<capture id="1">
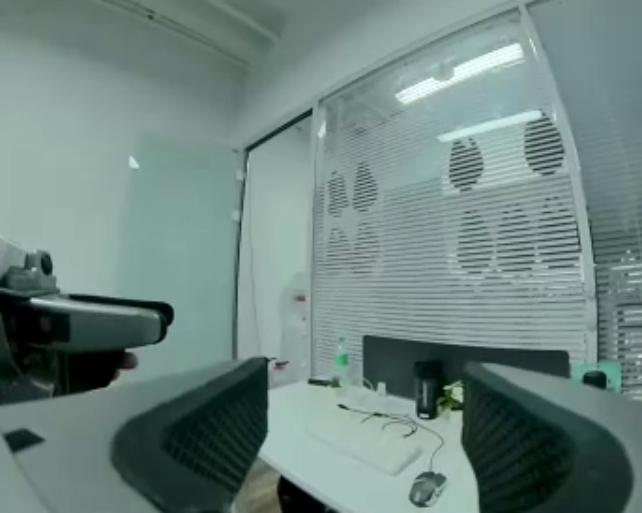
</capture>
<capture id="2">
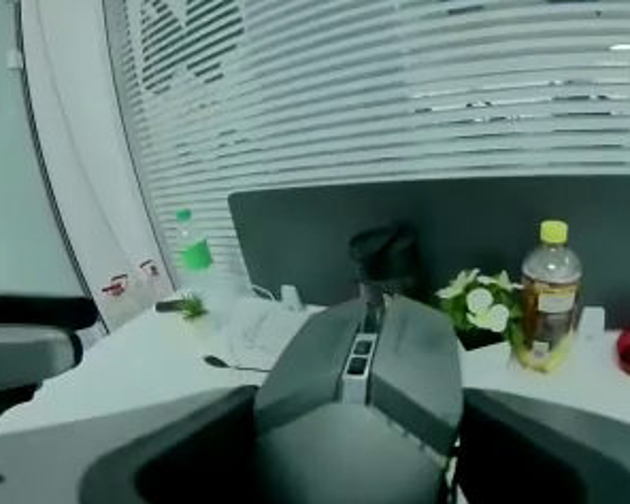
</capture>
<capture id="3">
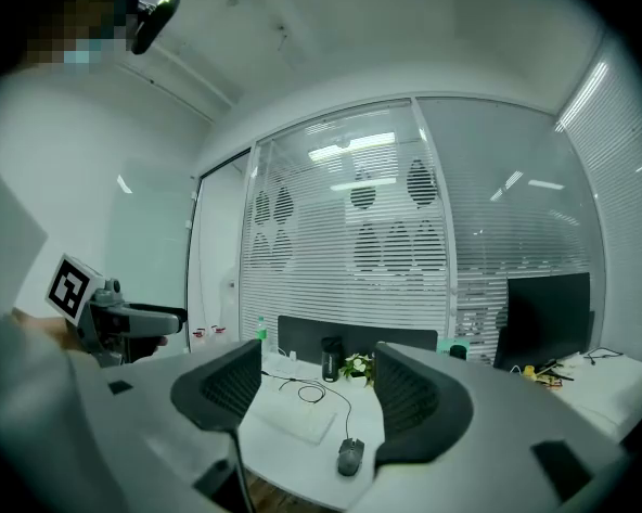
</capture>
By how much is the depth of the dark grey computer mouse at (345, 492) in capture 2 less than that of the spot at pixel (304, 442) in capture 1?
0.72 m
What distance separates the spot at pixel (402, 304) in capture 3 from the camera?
0.70 m
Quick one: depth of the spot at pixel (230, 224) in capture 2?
0.75 m
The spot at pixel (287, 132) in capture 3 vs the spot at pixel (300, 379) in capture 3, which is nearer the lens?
The spot at pixel (300, 379) in capture 3
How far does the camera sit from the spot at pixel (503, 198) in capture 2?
0.37 m
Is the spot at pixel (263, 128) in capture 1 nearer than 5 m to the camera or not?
Yes
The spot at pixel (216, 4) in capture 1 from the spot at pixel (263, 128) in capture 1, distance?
1.17 m
